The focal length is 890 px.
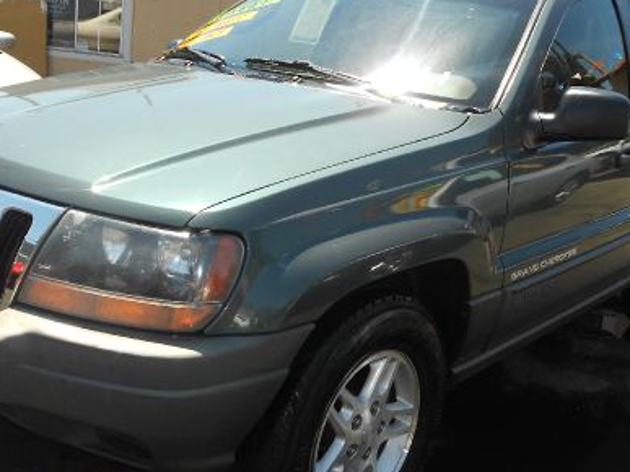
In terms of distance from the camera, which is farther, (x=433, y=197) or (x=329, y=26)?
(x=329, y=26)

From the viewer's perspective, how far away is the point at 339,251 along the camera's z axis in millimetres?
2338

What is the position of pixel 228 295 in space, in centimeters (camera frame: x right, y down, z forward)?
(-21, 14, 218)

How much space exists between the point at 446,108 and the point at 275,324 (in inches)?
44.2

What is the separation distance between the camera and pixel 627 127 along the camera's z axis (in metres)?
3.04

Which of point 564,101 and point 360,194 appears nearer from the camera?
point 360,194

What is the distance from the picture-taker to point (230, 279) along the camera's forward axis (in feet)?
7.15

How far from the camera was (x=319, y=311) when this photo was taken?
2.32 m

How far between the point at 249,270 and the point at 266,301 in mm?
87

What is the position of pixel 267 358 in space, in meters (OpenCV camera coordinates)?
(-0.12, 0.30, 2.23)

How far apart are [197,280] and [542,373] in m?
2.51

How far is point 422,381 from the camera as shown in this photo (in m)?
2.84

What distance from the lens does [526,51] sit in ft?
10.3

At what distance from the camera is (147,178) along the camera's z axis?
2291 mm

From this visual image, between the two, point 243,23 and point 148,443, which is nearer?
point 148,443

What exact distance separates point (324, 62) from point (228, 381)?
4.96ft

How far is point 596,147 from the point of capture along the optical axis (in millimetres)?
3432

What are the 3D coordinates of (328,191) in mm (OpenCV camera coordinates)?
(35, -119, 2364)

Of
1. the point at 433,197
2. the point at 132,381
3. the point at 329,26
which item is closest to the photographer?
the point at 132,381

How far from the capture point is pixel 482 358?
10.3 ft

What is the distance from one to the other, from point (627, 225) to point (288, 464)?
2097mm

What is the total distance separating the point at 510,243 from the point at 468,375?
1.60ft

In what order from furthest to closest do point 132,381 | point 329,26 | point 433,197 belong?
point 329,26, point 433,197, point 132,381
